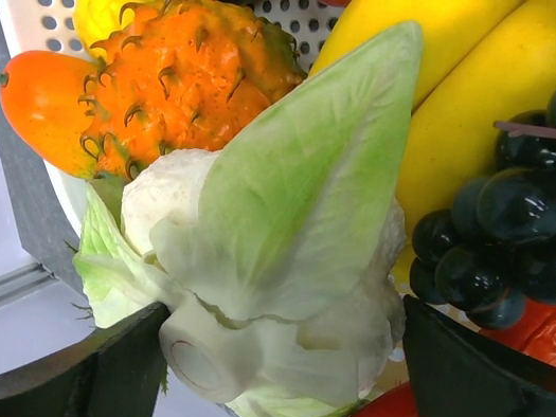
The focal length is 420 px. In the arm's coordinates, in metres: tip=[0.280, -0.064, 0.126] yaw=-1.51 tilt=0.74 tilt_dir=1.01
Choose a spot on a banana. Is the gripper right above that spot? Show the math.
Banana: at (549, 39)
Going straight down, the gripper lands at: (285, 307)
Offset right in the image ≈ 0.058 m
Offset up in the image ≈ 0.086 m
Image right, in the arm's axes = (cos(yaw), sin(yaw)) = (cos(-1.51), sin(-1.51)) = (0.061, -0.998)
Image up, in the arm's axes = (-sin(yaw), cos(yaw)) = (0.998, 0.061)
Move = offset right × image right + offset up × image up = 0.058 × (0.061, -0.998) + 0.086 × (0.998, 0.061) = (0.089, -0.053) m
Target = tip + move = (0.280, -0.064) + (0.089, -0.053) = (0.369, -0.117) m
Length of the move = √(0.089² + (-0.053)²) = 0.104 m
Lined up (within 0.02 m)? 0.104 ≥ 0.02, so no
